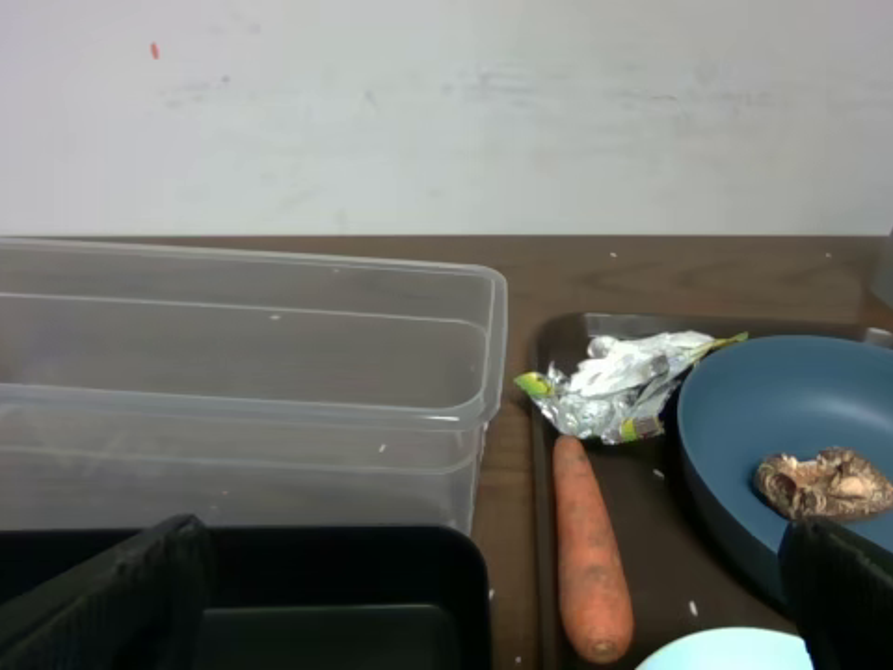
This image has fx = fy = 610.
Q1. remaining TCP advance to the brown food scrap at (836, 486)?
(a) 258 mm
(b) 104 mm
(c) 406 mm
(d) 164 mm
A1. d

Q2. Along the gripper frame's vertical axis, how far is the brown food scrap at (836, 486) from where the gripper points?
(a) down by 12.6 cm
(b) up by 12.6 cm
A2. a

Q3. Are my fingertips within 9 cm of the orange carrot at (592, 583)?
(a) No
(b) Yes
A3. a

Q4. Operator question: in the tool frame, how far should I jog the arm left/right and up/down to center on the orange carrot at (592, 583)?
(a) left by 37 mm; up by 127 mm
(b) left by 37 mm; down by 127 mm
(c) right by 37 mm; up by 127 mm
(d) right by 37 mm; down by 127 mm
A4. d

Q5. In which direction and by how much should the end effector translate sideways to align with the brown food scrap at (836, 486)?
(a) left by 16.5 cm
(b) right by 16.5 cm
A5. b

